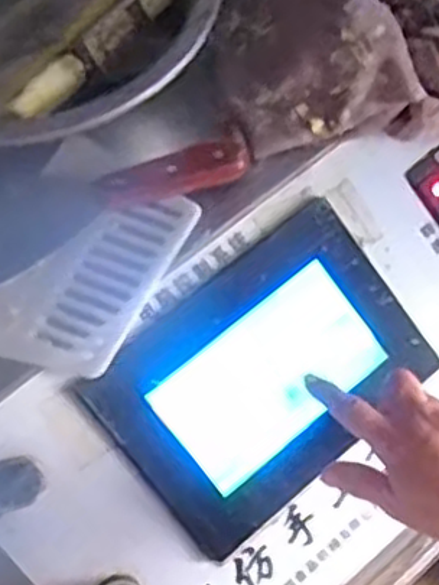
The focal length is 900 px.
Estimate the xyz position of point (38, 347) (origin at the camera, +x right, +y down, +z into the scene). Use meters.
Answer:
(-0.114, 0.036, 0.583)

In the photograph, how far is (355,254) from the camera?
62.8cm

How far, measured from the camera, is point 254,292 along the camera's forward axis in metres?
0.619

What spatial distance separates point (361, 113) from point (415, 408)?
0.696ft

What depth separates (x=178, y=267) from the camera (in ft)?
1.991

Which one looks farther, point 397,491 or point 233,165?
point 233,165

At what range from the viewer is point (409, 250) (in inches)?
25.45

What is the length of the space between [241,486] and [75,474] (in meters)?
0.107

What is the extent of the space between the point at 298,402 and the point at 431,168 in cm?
19.9

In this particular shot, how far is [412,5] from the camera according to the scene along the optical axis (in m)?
0.634

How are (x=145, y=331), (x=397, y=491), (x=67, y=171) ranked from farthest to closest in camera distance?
(x=67, y=171)
(x=145, y=331)
(x=397, y=491)

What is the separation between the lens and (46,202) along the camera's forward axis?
662 millimetres

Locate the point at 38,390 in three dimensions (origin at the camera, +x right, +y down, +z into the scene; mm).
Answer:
(-111, 61, 562)

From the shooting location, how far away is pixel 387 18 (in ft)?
1.989

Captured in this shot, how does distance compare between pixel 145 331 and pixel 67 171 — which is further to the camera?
pixel 67 171

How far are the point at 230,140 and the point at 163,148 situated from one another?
2.68 inches

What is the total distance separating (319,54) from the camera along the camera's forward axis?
616mm

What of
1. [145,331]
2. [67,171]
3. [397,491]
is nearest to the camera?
[397,491]

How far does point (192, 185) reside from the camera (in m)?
0.626

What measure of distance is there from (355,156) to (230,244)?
0.359 ft

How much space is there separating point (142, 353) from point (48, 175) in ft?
0.516

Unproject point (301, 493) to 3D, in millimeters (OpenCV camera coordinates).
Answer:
(55, 136, 597)
